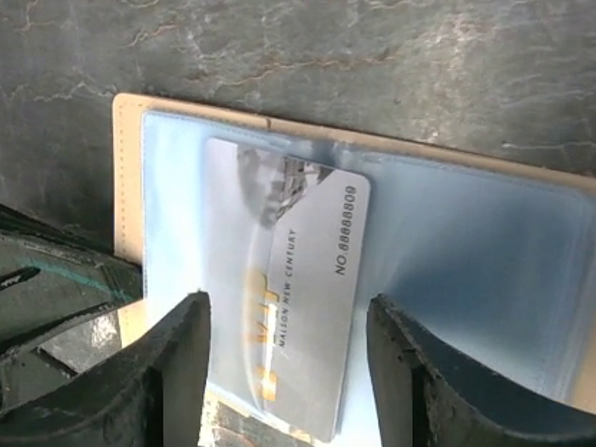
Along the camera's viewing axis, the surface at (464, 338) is 14 cm out.
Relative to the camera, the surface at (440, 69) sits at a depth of 14 cm.
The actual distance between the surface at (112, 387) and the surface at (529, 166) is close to 10 cm.
